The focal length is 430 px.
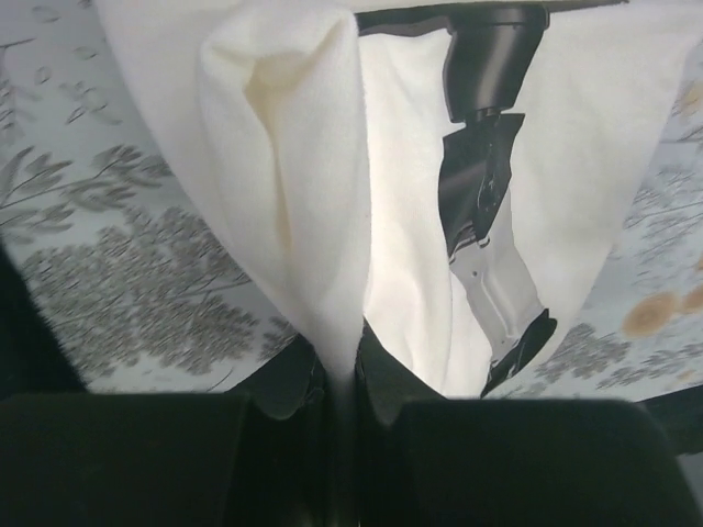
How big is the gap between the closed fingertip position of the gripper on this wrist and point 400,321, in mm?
46

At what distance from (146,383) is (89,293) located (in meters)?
0.067

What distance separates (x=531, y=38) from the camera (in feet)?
0.583

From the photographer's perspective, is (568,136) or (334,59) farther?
(568,136)

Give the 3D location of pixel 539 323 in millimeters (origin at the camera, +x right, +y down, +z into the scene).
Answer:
(126, 36, 275)

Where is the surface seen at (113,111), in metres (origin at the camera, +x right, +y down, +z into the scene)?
(-0.090, -0.061, 0.168)

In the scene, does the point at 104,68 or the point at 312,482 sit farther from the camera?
the point at 104,68

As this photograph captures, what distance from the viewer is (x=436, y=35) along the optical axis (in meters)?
0.162

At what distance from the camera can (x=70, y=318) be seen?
21.3 centimetres

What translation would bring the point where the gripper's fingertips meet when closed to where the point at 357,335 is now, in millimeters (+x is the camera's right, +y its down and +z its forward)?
(5, 1, -30)

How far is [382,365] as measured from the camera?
9.5 centimetres

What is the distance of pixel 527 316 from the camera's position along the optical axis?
265mm

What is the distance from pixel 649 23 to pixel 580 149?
0.193 feet

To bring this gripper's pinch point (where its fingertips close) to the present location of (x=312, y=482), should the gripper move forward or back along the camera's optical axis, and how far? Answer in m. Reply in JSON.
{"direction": "back", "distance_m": 0.062}

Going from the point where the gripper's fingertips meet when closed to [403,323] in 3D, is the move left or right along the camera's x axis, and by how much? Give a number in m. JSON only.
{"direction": "right", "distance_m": 0.028}

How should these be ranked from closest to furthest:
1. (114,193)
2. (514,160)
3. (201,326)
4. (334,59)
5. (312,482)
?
(312,482), (334,59), (114,193), (514,160), (201,326)

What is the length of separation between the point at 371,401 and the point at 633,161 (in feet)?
0.776

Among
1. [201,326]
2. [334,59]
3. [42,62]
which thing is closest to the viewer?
[334,59]

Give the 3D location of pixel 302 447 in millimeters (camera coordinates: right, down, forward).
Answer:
(-6, 29, 69)

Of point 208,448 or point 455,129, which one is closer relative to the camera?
point 208,448

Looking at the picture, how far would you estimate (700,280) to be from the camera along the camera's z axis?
0.306 metres

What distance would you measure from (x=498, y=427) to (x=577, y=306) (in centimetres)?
29.1

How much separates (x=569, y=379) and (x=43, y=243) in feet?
1.178

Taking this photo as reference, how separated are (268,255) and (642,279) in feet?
0.893

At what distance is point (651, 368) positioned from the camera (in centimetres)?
35.5

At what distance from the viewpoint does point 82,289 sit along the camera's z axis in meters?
0.206

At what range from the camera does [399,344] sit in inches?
7.34
